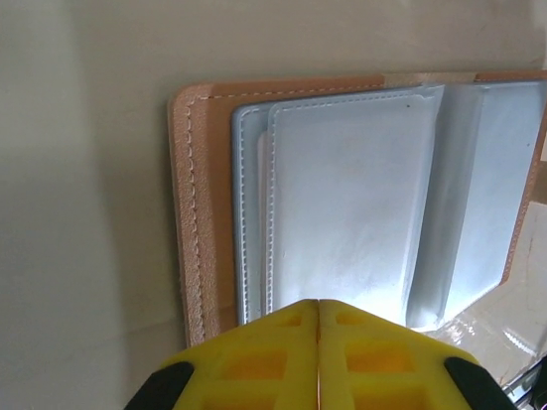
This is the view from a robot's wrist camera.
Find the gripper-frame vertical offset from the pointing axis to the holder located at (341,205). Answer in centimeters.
The gripper should go 2.0 cm up.

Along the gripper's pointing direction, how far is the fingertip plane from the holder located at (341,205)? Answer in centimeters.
Estimated 1.9 cm.

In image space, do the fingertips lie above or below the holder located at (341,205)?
The fingertips appear below the holder located at (341,205) in the photo.

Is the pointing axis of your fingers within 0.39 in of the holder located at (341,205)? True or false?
false

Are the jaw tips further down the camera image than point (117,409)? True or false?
False.

